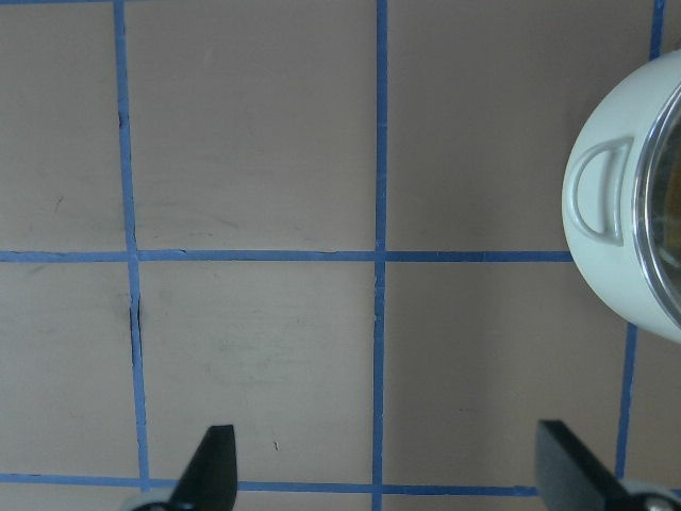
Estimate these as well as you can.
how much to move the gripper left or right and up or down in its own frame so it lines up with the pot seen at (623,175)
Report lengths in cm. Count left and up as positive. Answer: -17, 9
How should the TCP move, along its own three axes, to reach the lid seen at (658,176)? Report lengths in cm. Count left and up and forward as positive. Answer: -19, 9, 17
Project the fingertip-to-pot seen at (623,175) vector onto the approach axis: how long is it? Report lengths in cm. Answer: 18
